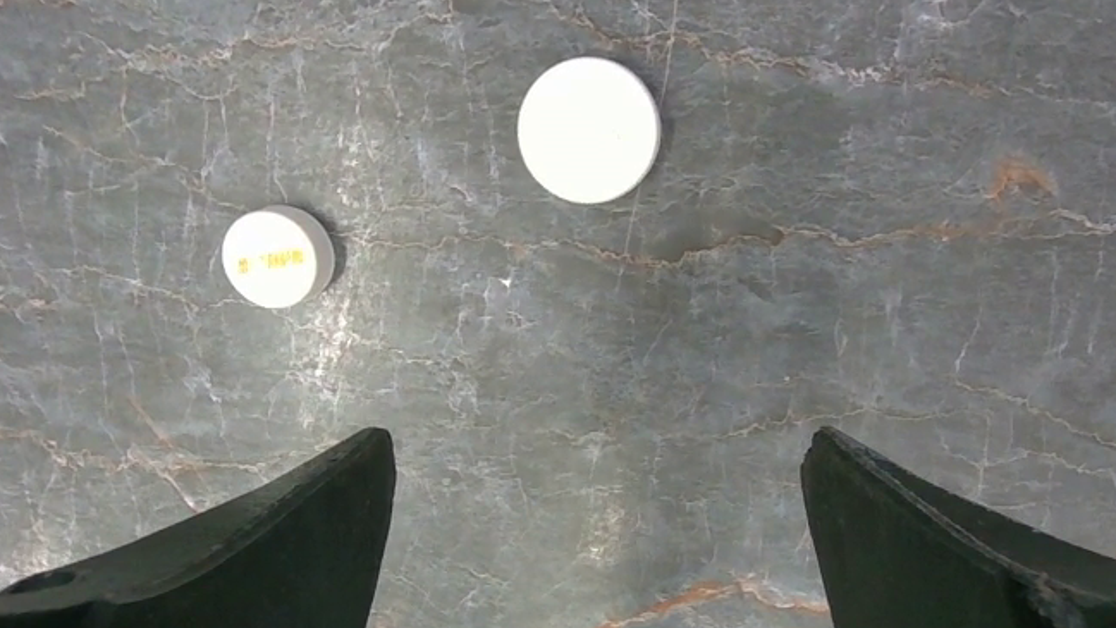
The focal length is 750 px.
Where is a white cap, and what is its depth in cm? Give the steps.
Location: (277, 252)
Edge pixels: (228, 273), (329, 239)
Apparent size = √((329 - 228)² + (273 - 239)²) = 107 px
Actual size ≈ 3.1 cm
Distance = focal length · actual size / apparent size = 750 · 3.1 / 107 = 21.7 cm
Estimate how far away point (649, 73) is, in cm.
20.9
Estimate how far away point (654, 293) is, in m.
0.226
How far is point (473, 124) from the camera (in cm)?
21.5
